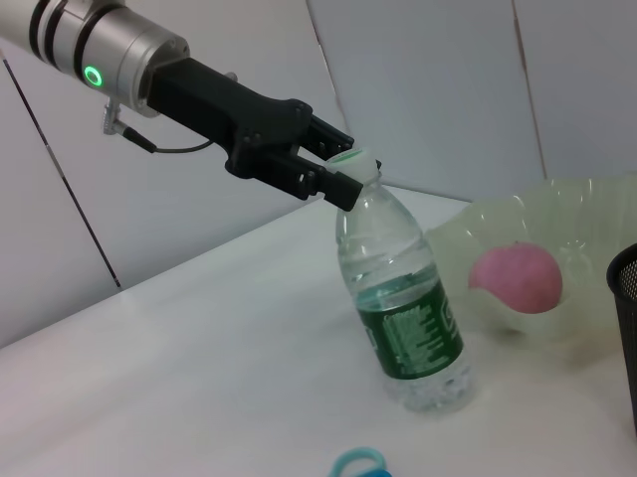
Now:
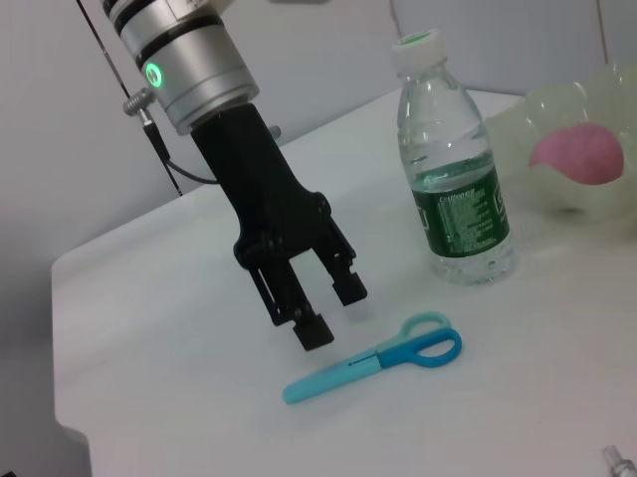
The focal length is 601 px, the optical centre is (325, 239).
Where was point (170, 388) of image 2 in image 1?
out of view
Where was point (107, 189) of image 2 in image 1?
[41, 284]
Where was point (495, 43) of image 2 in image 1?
[439, 150]
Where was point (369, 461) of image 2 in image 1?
out of view
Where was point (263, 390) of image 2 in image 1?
out of view
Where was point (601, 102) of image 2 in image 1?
[540, 217]
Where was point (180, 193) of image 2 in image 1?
[120, 288]
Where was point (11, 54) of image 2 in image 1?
out of view
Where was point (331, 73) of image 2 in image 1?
hidden
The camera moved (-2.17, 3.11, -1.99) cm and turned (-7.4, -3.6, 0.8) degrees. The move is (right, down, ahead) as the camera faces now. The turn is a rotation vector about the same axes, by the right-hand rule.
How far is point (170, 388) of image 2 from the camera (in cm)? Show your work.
Same point in image 1: out of view, so can't triangulate
Depth ≈ 46.8 cm
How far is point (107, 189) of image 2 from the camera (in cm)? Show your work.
Same point in image 1: (41, 284)
Lens distortion: small
With the camera's turn undone = (41, 284) rotated by (7.4, 3.6, -0.8) degrees = (86, 210)
Parallax in x = 86 - 107 = -21 px
Pixels from centre = 86 - 325 = -239 px
Depth = (focal length × move right - pixels from centre × move ahead) / parallax = (601 × (-2.17) - (-239) × (-1.99)) / (-21) = (-1304.17 - 475.61) / (-21) = -1779.78 / (-21) = 84.8 cm
